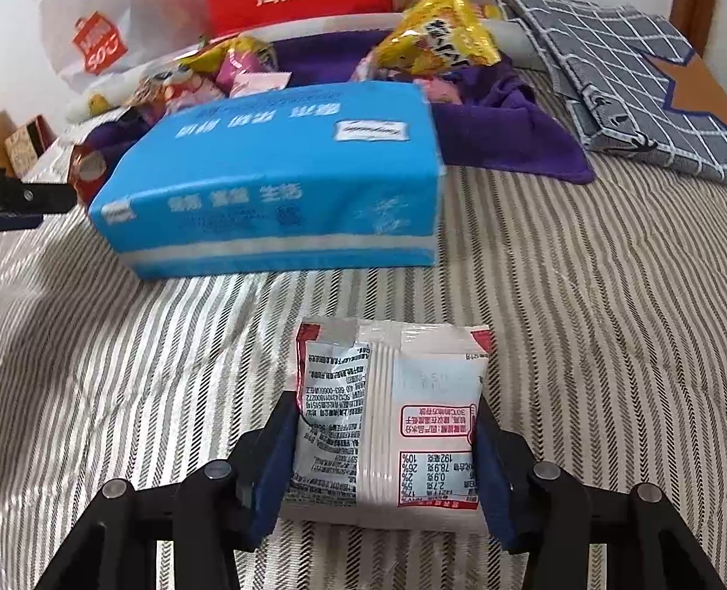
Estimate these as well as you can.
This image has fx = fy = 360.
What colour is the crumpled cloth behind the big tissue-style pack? Purple
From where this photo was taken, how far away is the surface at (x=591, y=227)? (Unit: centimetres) That's 17.1 cm.
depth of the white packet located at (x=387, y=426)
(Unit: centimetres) Roughly 9.7 cm from the viewpoint.
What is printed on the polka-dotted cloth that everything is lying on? The cloth is striped, not polka-dotted.
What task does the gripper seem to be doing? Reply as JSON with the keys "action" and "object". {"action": "gripping", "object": "small printed snack packet"}
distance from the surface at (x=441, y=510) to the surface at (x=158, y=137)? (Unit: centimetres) Approximately 19.6 cm.
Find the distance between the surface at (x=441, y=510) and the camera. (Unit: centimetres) 8.8 cm from the camera.
